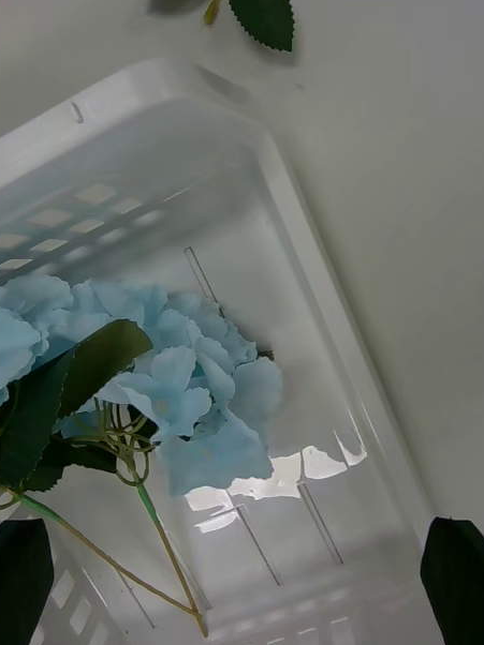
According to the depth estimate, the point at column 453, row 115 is 24.5 cm from the camera.
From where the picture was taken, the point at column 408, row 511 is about 26.7 cm away.
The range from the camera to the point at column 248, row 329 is 26.9 cm.
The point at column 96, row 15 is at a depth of 24.1 cm.
